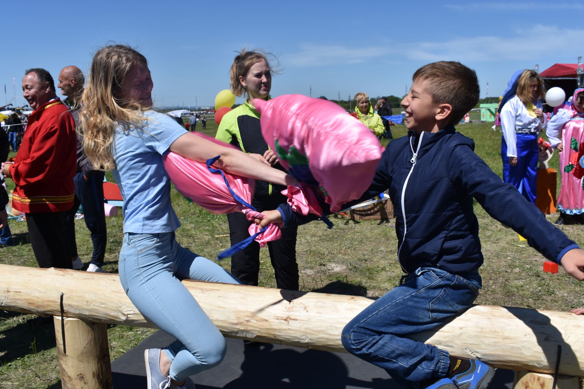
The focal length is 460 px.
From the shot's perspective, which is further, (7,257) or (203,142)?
(7,257)

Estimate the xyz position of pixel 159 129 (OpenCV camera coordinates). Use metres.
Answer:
(-0.59, -0.29, 2.02)

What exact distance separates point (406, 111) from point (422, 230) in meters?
0.56

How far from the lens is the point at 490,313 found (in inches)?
80.6

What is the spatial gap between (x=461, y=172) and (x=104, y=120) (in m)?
1.54

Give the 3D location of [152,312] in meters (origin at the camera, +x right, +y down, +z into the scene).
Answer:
(-0.63, 0.54, 2.07)

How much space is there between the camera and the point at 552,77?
22.1 metres

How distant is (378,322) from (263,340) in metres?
0.65

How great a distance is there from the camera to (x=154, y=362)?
88.0 inches

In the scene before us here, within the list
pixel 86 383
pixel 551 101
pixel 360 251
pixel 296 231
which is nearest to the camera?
pixel 86 383

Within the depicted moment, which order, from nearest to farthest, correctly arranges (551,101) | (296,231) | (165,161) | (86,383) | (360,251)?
1. (165,161)
2. (86,383)
3. (296,231)
4. (360,251)
5. (551,101)

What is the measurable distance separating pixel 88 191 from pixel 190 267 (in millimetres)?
2836

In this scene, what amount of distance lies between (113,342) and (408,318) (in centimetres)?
273

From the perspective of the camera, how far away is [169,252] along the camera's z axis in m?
2.22

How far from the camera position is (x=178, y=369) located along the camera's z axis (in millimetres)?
2137

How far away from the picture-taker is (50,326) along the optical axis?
4.03 metres

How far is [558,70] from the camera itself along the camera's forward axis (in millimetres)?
21906

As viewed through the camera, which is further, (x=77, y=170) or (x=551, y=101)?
(x=551, y=101)

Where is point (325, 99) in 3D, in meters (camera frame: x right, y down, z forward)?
(0.14, -0.39, 1.86)

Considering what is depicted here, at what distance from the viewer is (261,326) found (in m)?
2.26

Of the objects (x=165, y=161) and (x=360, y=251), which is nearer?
(x=165, y=161)

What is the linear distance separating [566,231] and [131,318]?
5942 mm

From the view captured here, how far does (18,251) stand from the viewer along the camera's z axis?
6.30 m
